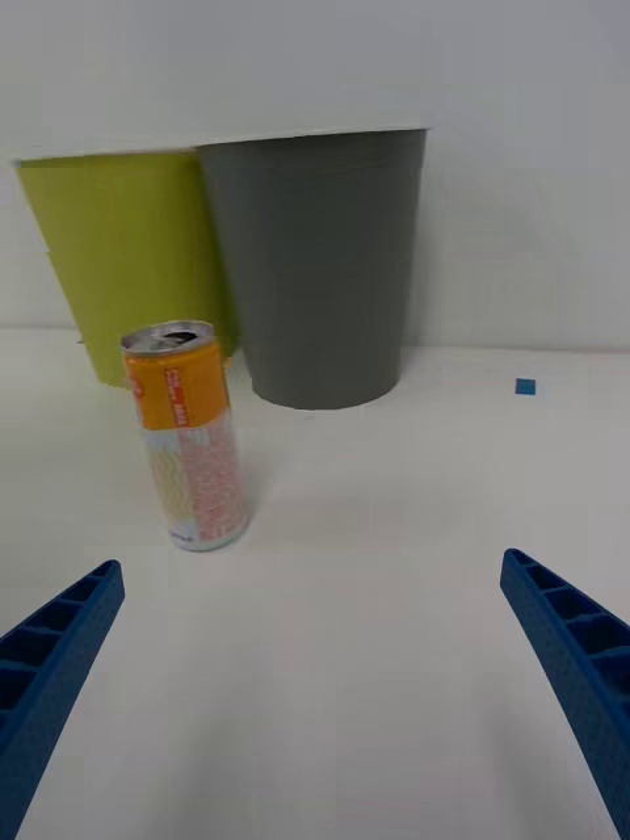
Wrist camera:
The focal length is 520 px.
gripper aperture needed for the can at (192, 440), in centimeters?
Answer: I'd say 4.9cm.
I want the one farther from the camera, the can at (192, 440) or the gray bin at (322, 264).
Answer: Probably the gray bin.
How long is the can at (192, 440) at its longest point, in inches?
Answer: About 5.4in, I think.
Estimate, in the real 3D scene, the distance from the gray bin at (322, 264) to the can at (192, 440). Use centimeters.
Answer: Roughly 20.2cm in a straight line.
